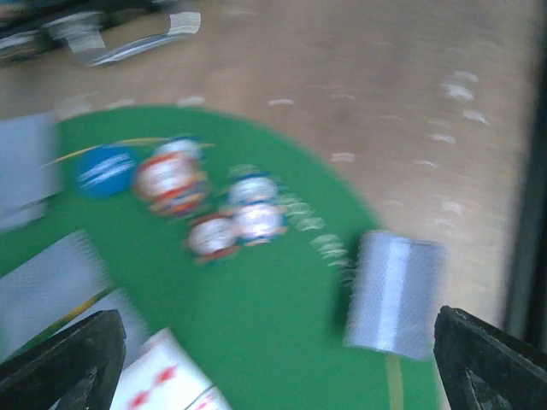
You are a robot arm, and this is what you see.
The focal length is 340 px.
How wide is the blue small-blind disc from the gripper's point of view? 53 mm
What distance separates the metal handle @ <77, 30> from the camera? 306 mm
